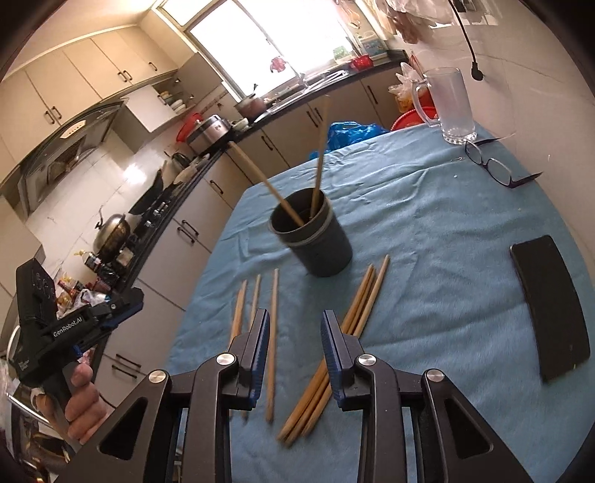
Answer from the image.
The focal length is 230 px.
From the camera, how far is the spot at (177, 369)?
The z-distance from the camera to the spot at (177, 369) is 35.9 centimetres.
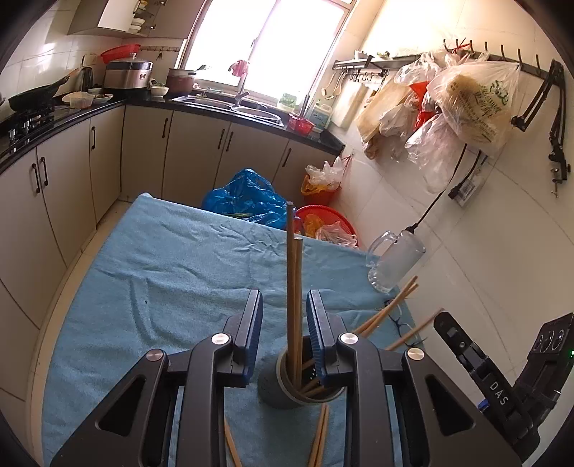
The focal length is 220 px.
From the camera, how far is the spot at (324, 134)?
The z-distance from the camera to the spot at (324, 134) is 155.0 centimetres.
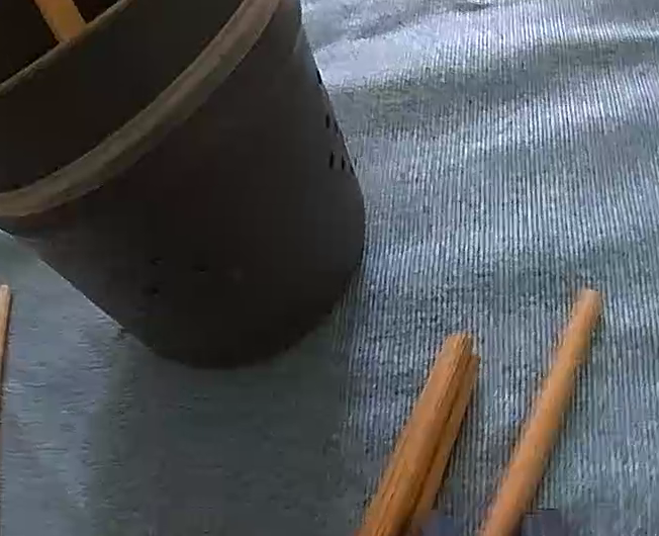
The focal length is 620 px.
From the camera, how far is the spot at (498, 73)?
The z-distance from the camera to the spot at (498, 73) is 18.5 centimetres.
